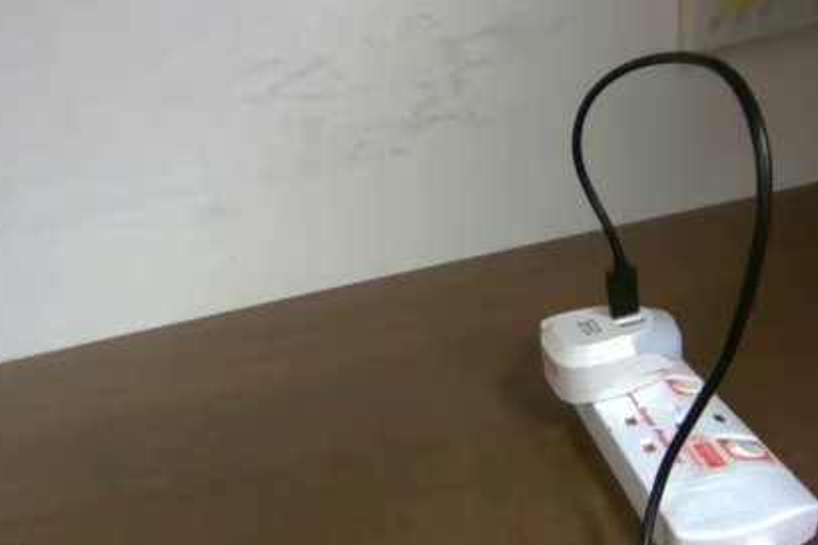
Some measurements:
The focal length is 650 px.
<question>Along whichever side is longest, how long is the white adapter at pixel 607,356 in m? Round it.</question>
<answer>0.07</answer>
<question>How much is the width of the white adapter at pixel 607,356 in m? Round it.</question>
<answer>0.05</answer>
